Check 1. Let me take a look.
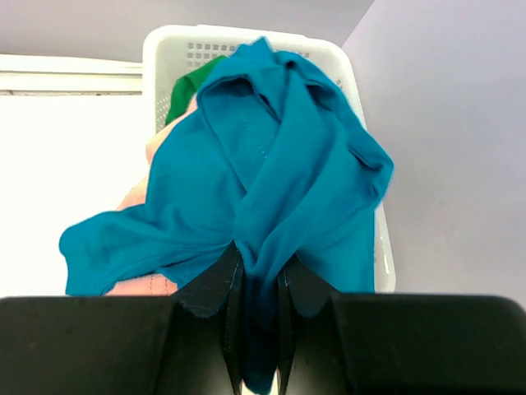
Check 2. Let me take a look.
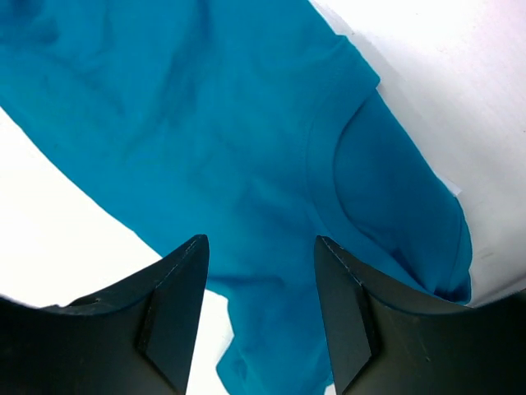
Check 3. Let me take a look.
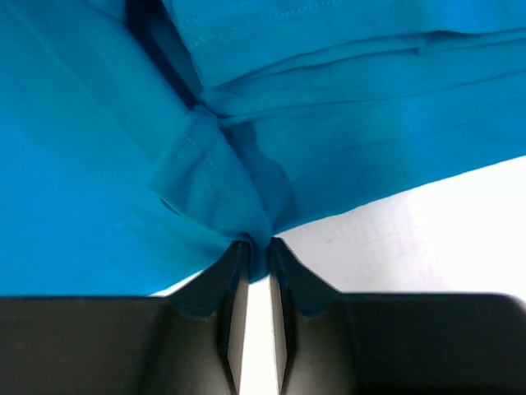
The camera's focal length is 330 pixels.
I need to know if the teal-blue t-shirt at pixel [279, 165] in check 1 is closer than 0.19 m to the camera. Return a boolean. True
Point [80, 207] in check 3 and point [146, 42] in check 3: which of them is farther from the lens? point [80, 207] in check 3
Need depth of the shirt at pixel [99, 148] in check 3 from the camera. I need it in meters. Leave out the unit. 0.152
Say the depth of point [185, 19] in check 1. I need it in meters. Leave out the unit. 0.400
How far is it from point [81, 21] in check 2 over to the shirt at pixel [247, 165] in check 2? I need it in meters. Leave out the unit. 0.131
